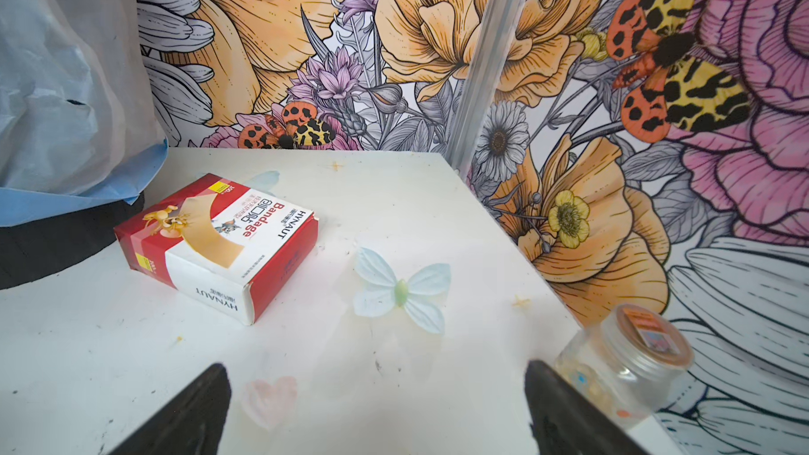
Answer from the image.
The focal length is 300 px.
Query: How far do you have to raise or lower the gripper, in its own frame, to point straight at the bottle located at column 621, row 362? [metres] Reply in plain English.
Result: The up/down offset of the bottle located at column 621, row 362 from the tool axis, in the gripper's frame, is 0.064 metres down.
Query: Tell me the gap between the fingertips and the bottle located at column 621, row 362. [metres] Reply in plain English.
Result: The distance separating the bottle located at column 621, row 362 from the fingertips is 0.163 metres.
